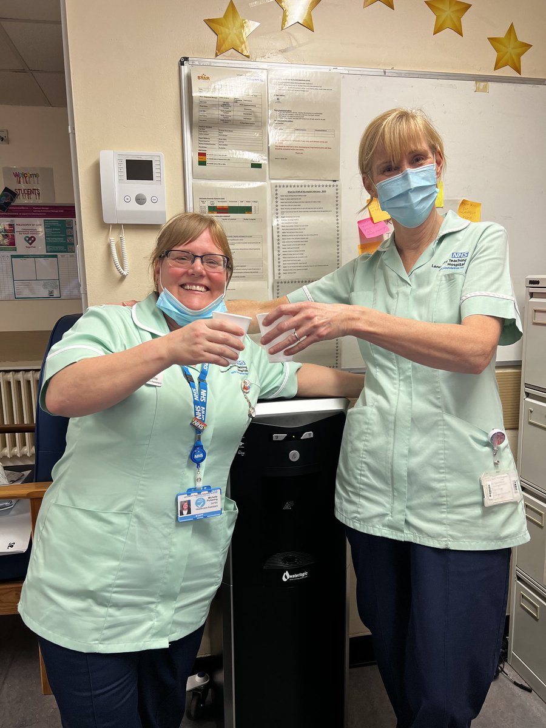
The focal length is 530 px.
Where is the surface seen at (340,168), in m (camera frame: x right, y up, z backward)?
(0.24, 0.69, -1.85)

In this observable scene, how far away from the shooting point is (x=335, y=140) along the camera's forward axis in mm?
1833

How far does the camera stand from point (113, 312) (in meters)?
1.13

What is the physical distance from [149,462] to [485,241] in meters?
0.90

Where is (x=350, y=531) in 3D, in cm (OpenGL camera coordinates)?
(20, -43, -137)

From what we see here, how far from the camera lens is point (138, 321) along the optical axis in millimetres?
1132

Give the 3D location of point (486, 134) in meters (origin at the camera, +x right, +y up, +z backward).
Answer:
(0.79, 0.85, -1.95)

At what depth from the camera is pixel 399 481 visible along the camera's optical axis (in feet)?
4.11

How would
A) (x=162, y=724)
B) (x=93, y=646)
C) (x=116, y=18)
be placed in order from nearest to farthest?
(x=93, y=646), (x=162, y=724), (x=116, y=18)

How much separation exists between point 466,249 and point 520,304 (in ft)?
3.24

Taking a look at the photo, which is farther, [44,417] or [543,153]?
[543,153]

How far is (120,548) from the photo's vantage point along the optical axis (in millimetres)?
1059

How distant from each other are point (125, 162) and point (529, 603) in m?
2.11

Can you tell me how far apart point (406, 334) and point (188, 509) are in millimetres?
585

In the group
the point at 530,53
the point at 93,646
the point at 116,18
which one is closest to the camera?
the point at 93,646

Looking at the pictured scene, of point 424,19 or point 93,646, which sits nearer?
point 93,646

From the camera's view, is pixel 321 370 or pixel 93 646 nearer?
pixel 93 646

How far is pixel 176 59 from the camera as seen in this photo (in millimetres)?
1693

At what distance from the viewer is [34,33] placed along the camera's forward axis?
2814 mm

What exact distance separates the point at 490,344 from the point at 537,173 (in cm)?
124

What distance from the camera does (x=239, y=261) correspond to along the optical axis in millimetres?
1814

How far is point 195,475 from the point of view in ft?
3.69

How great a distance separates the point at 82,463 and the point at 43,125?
3687mm
